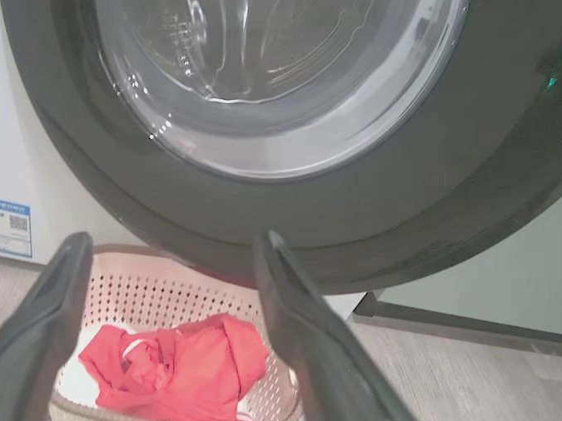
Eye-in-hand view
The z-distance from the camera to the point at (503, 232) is 12.4 inches.
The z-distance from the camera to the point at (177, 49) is 18.4 inches.
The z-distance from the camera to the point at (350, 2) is 18.0 inches.
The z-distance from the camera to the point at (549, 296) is 30.6 inches.
